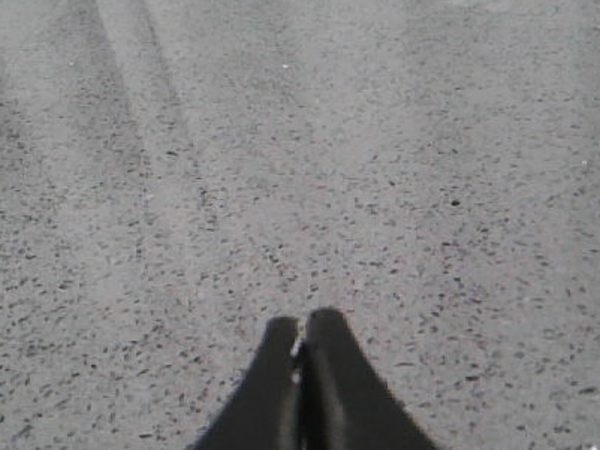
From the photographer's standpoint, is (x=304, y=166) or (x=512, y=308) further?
(x=304, y=166)

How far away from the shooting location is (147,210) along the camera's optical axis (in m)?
0.283

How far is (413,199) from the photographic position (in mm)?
268

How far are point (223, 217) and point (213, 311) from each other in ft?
0.168

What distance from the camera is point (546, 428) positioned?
0.182m

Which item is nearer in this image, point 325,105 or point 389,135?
point 389,135

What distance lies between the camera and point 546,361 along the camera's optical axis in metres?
0.199

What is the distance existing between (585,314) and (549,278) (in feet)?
0.057

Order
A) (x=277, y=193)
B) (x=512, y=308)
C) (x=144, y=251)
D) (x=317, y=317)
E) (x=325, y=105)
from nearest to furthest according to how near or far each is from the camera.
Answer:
(x=317, y=317) → (x=512, y=308) → (x=144, y=251) → (x=277, y=193) → (x=325, y=105)

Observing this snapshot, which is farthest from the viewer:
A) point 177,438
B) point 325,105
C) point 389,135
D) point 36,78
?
point 36,78

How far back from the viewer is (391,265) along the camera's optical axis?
238 millimetres

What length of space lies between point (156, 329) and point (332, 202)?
0.082m

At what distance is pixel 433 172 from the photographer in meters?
0.282

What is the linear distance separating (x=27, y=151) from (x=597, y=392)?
0.258m

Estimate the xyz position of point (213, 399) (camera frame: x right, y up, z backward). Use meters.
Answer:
(-0.023, -0.046, -0.201)

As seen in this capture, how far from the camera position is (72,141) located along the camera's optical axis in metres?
0.339

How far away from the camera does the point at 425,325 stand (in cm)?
21.5

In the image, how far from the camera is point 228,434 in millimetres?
81

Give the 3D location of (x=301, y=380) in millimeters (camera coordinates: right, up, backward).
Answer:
(0, -19, -93)

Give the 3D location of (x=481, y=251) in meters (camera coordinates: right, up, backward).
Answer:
(0.058, -0.009, -0.239)

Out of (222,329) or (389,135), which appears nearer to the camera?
(222,329)

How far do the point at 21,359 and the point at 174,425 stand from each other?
0.057m

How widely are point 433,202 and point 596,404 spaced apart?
0.098 m
